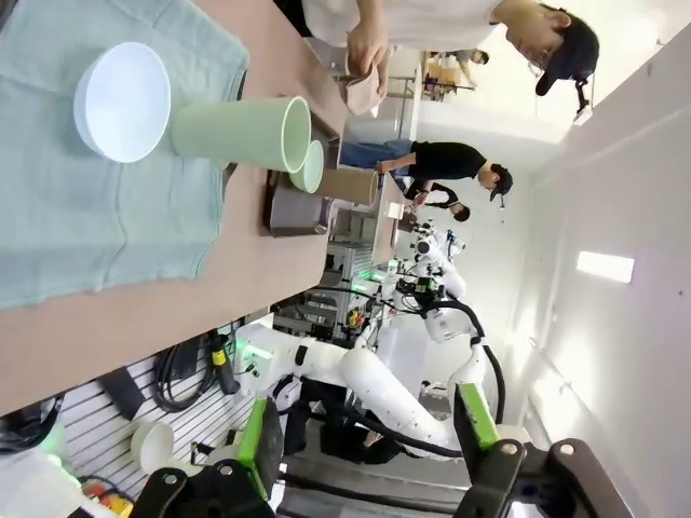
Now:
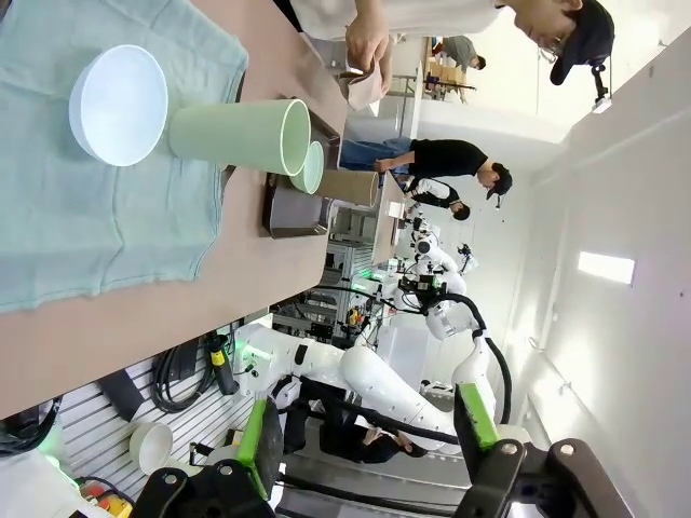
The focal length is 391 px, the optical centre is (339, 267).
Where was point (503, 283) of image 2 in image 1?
[503, 284]
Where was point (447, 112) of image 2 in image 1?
[446, 113]
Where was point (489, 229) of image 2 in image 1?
[489, 230]
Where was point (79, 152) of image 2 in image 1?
[83, 149]
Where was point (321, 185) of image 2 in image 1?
[321, 184]
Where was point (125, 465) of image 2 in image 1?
[127, 465]
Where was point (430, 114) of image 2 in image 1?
[429, 116]
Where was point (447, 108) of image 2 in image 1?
[446, 109]
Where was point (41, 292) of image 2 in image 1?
[45, 288]
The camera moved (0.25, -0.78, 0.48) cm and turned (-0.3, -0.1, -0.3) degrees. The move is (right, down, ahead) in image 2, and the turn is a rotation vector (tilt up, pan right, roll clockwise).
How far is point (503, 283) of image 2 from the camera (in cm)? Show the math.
In image 1: (503, 284)
Lens distortion: too large to triangulate
Depth: about 494.1 cm
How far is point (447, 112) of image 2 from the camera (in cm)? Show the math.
In image 1: (446, 113)
Lens distortion: too large to triangulate
Depth: about 423.3 cm
